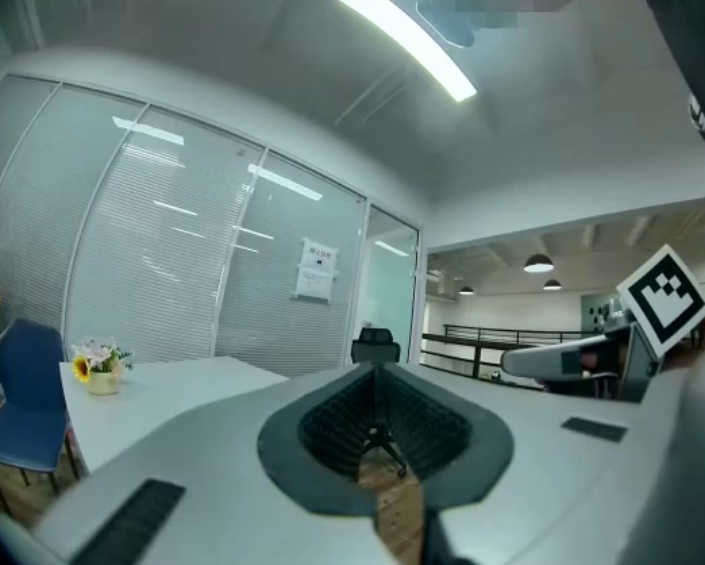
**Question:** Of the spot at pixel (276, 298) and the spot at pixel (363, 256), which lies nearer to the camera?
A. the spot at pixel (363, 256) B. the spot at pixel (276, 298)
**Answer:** B

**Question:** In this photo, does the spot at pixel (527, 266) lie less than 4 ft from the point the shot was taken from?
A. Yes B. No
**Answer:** B

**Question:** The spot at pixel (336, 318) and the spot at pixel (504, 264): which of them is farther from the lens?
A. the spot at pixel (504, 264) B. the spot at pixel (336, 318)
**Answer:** A

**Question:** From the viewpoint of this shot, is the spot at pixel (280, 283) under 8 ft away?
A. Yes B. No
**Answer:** A

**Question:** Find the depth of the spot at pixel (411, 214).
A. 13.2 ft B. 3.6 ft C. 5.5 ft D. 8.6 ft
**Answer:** D

